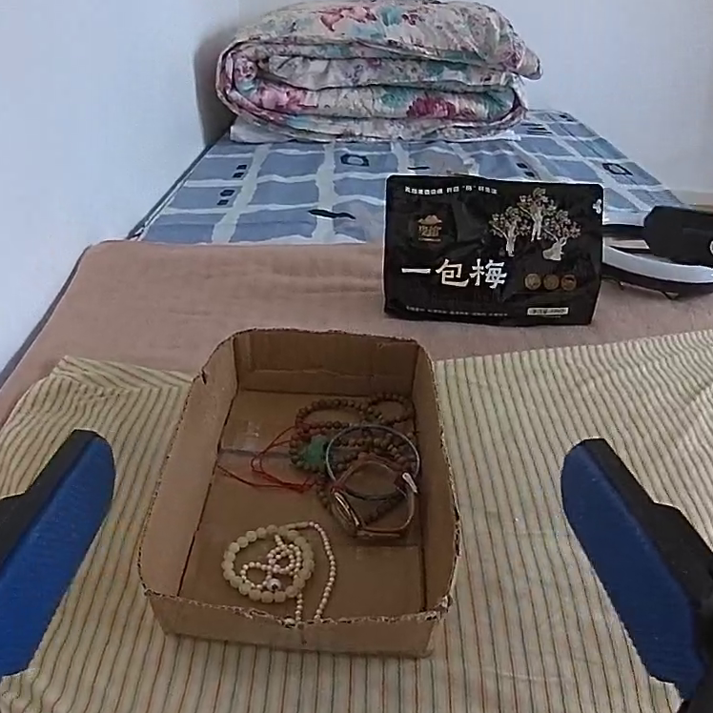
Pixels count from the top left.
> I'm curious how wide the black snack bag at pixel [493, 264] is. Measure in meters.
0.152
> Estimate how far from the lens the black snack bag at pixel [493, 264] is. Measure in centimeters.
60.0
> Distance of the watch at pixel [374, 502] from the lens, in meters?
0.395
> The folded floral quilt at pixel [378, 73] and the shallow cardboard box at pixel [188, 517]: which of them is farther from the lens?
folded floral quilt
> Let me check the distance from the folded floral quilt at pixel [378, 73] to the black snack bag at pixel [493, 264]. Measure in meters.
0.815
